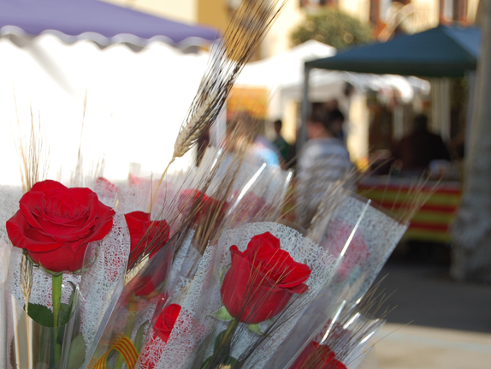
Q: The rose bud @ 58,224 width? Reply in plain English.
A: A gripper closing on the rose bud @ 58,224 needs an opening of about 0.068m.
